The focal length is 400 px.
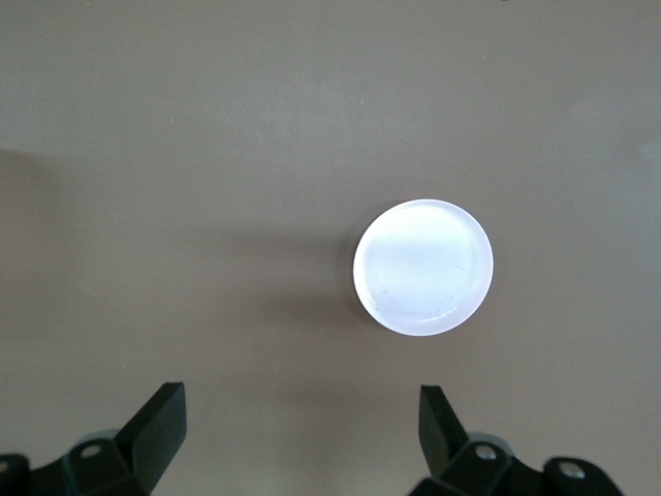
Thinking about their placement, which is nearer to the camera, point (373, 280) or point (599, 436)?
point (373, 280)

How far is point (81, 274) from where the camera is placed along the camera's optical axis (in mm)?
539

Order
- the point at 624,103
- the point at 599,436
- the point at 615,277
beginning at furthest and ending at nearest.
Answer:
1. the point at 599,436
2. the point at 615,277
3. the point at 624,103

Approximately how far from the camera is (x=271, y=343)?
0.564 meters

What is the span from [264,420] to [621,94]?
65.6 centimetres

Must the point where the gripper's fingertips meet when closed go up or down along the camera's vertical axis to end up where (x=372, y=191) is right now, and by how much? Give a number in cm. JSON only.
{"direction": "up", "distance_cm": 13.6}

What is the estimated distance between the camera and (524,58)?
19.60 inches

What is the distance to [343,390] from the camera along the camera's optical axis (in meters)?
0.579

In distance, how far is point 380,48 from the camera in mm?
493

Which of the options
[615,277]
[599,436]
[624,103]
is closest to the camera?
[624,103]

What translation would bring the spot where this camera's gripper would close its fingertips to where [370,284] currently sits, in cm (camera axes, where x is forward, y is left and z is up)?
(38.0, -6.1, 1.2)

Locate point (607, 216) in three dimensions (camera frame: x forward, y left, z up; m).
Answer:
(0.538, -0.373, 0.045)

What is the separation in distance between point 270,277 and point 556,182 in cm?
40.4

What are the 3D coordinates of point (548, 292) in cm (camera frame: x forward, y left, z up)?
(55.8, -30.3, -6.1)

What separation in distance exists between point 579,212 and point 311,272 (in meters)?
0.373

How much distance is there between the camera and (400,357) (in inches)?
22.50

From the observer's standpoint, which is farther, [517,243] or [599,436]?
[599,436]

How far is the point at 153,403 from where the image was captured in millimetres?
132

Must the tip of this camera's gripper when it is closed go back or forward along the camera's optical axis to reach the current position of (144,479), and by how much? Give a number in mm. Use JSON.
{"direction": "back", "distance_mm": 46}

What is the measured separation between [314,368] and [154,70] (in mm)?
445

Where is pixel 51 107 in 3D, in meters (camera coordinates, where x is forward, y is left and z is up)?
(0.498, 0.355, 0.179)

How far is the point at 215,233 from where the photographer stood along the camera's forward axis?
532 mm

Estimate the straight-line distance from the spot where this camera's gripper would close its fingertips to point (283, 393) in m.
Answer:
0.444

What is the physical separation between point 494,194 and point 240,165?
13.25 inches

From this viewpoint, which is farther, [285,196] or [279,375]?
[279,375]

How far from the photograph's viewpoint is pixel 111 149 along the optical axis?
1.671ft

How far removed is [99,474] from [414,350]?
1.678ft
